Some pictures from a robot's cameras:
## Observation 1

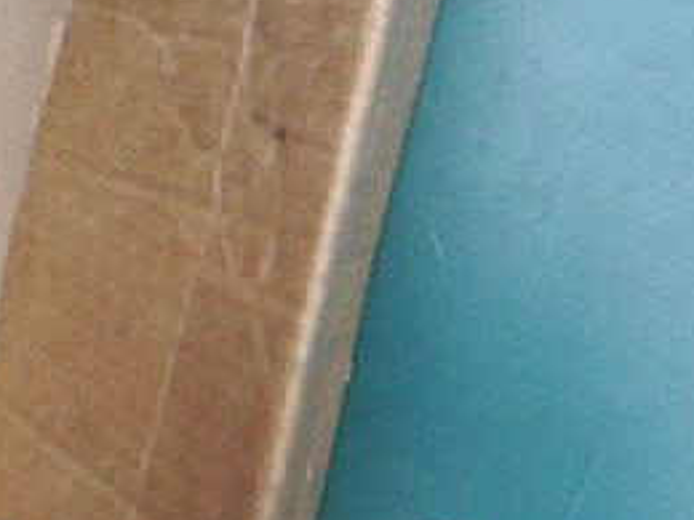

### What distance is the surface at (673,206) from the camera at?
About 28.0 centimetres

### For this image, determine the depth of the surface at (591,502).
About 27.9 centimetres

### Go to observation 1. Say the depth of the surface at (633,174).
About 28.1 centimetres

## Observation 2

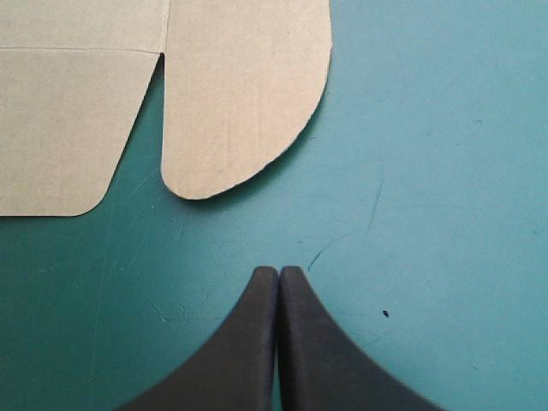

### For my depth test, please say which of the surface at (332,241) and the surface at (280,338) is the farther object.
The surface at (332,241)

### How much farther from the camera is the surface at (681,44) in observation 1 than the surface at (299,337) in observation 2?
19.9 centimetres

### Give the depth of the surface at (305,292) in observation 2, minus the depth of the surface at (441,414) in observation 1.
-18.2 centimetres

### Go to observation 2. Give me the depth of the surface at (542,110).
About 23.1 centimetres

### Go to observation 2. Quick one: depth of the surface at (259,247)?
About 21.3 centimetres

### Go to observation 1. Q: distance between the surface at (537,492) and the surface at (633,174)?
About 6.9 centimetres

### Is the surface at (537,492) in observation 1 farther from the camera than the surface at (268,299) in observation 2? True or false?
True

